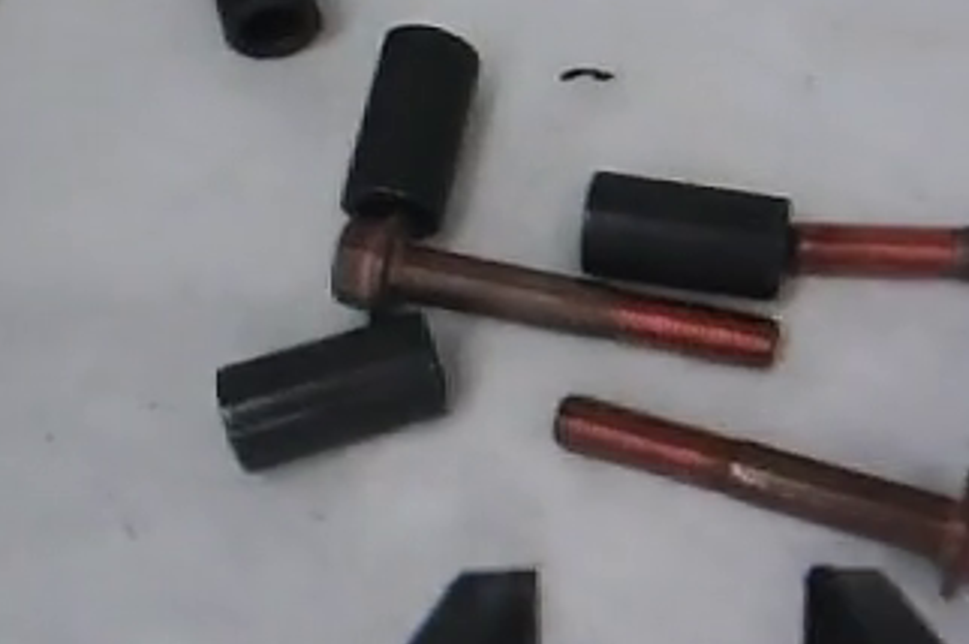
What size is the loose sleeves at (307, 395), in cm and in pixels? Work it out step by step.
Real size: about 3.4 cm
Edge pixels: (225, 421), (441, 355)
Size in pixels = sqrt((441 - 225)^2 + (421 - 355)^2) = 226 px
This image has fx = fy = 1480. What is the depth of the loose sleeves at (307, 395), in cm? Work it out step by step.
Distance = focal length * real size / size in pixels = 1480 * 3.4 / 226 = 22.3 cm
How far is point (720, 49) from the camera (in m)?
0.273
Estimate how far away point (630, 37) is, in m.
0.274
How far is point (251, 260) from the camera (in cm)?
25.6
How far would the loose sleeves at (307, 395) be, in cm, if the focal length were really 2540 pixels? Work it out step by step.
Distance = focal length * real size / size in pixels = 2540 * 3.4 / 226 = 38.2 cm
